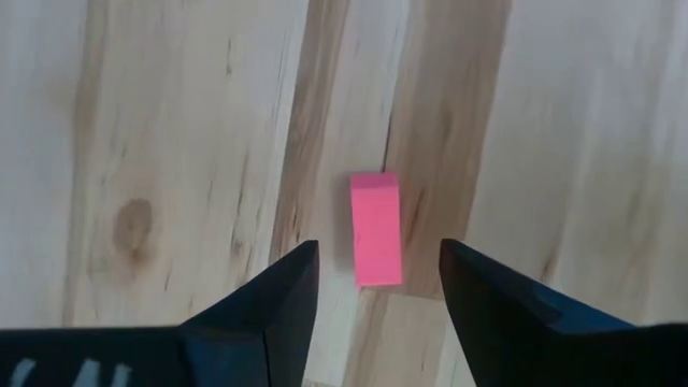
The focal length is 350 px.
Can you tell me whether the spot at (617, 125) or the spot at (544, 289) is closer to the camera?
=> the spot at (544, 289)
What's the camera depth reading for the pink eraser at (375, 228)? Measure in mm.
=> 154mm
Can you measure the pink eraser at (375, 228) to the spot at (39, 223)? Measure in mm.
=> 155mm
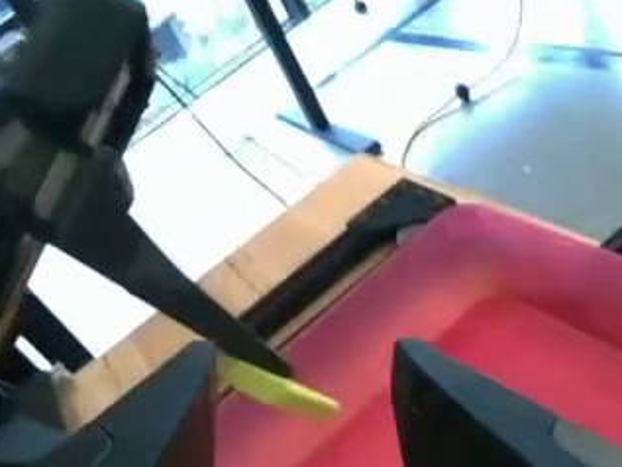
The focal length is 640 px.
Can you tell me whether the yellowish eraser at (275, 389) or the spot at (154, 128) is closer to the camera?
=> the yellowish eraser at (275, 389)
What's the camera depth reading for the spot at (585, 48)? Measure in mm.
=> 2394mm
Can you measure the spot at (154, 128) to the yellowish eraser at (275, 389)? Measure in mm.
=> 3612mm
